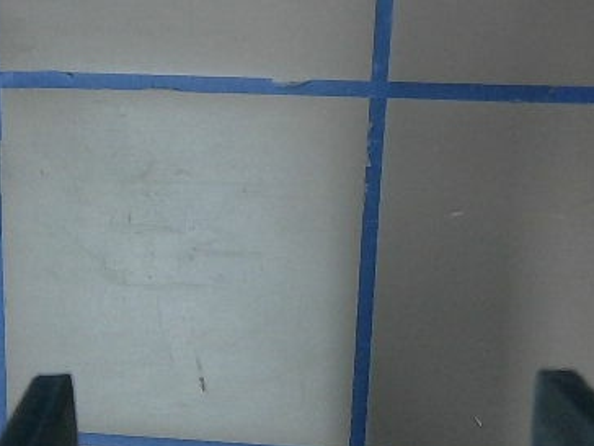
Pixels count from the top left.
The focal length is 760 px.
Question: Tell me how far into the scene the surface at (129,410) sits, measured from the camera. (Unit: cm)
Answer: 50.2

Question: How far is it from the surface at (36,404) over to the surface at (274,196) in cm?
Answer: 34.7

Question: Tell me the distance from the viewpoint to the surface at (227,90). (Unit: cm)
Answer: 45.9

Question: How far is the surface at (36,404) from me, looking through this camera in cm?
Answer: 12.9

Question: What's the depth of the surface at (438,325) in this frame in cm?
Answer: 48.4

